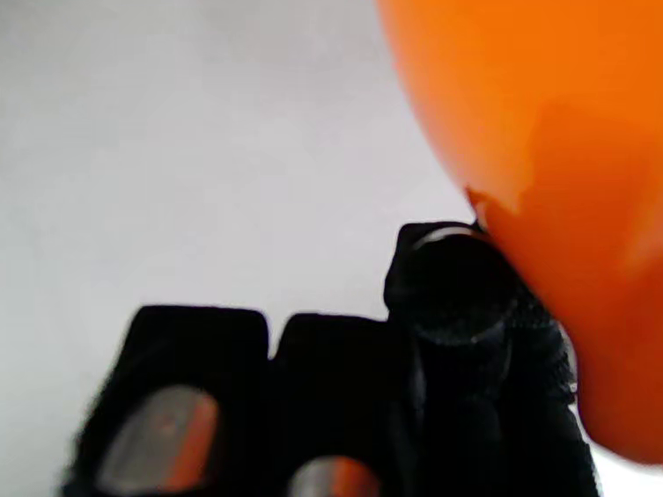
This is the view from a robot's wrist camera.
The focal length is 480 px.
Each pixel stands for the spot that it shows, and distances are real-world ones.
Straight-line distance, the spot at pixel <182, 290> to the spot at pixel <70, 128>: 4 in.
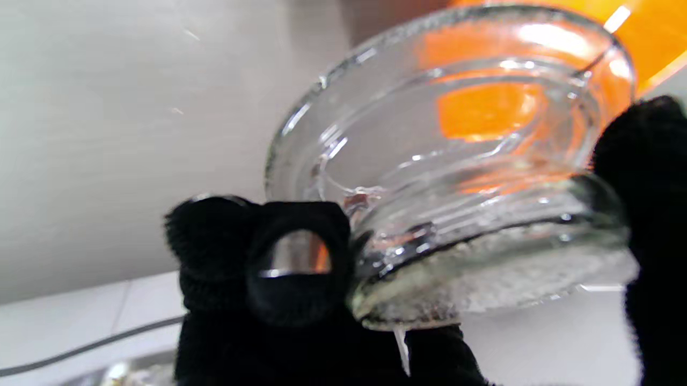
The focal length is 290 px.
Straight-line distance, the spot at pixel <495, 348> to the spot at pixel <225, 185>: 14 in.
